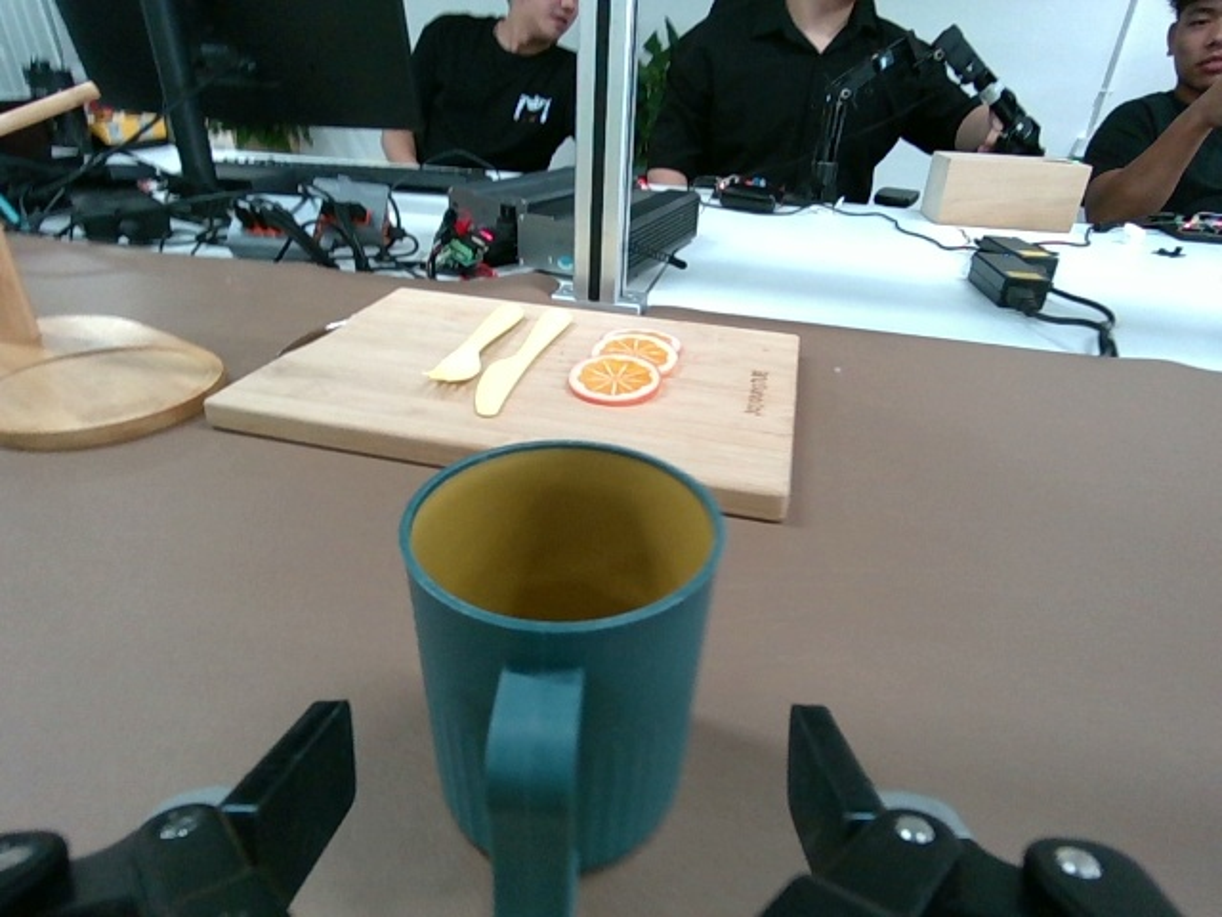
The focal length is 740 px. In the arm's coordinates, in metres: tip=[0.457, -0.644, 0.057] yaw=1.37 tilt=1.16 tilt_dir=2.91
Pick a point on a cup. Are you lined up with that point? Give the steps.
Cup: pixel (562, 558)
Where the gripper would land, going straight down: (570, 746)
Offset right in the picture ~ -0.006 m
Offset up in the picture ~ 0.073 m
Picture right, in the arm's axes = (cos(yaw), sin(yaw)) = (cos(1.37), sin(1.37)) = (0.199, 0.980)
Picture up, in the arm's axes = (-sin(yaw), cos(yaw)) = (-0.980, 0.199)
Move = offset right * picture right + offset up * picture up = -0.006 * (0.199, 0.980) + 0.073 * (-0.980, 0.199) = (-0.073, 0.009) m
New position = tip + move = (0.457, -0.644) + (-0.073, 0.009) = (0.384, -0.635) m
Distance to move = sqrt((-0.073)**2 + 0.009**2) = 0.074 m
Lined up (within 0.02 m)? 0.074 >= 0.02, so no
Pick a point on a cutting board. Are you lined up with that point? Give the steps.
Cutting board: pixel (354, 392)
Where the gripper would land, going straight down: (570, 746)
Offset right in the picture ~ -0.141 m
Offset up in the picture ~ 0.289 m
Picture right, in the arm's axes = (cos(yaw), sin(yaw)) = (cos(1.37), sin(1.37)) = (0.199, 0.980)
Picture up, in the arm's axes = (-sin(yaw), cos(yaw)) = (-0.980, 0.199)
Move = offset right * picture right + offset up * picture up = -0.141 * (0.199, 0.980) + 0.289 * (-0.980, 0.199) = (-0.311, -0.081) m
New position = tip + move = (0.457, -0.644) + (-0.311, -0.081) = (0.146, -0.725) m
Distance to move = sqrt((-0.311)**2 + (-0.081)**2) = 0.321 m
Lined up (within 0.02 m)? 0.321 >= 0.02, so no
